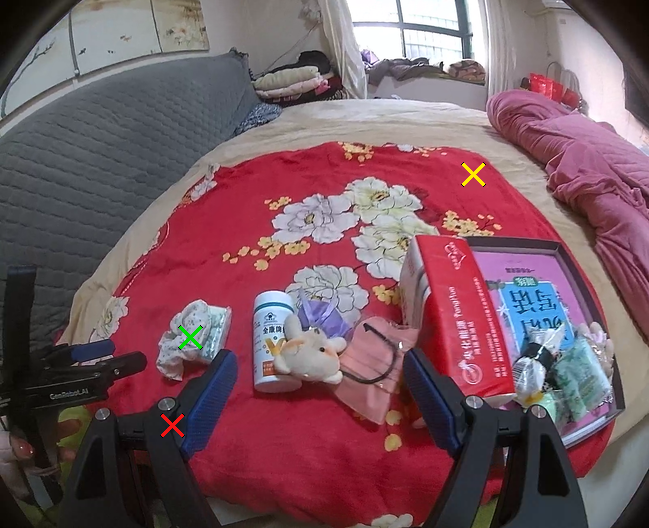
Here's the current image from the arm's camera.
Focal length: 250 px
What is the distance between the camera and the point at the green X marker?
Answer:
25.6 cm.
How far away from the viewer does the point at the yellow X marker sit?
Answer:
48.9 cm.
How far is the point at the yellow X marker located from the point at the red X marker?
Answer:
68.0 cm.
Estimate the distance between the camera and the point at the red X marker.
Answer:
6.3 cm.
